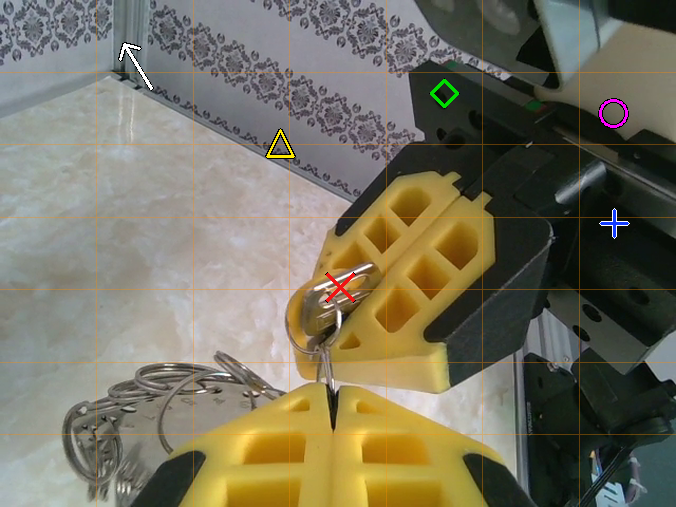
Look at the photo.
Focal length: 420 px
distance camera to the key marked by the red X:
11 centimeters
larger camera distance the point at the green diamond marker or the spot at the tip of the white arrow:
the spot at the tip of the white arrow
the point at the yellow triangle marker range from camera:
72 centimeters
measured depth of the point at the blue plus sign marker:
11 centimeters
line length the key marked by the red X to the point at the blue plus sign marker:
8 centimeters
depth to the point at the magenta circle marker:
11 centimeters
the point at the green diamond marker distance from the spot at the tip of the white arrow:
72 centimeters
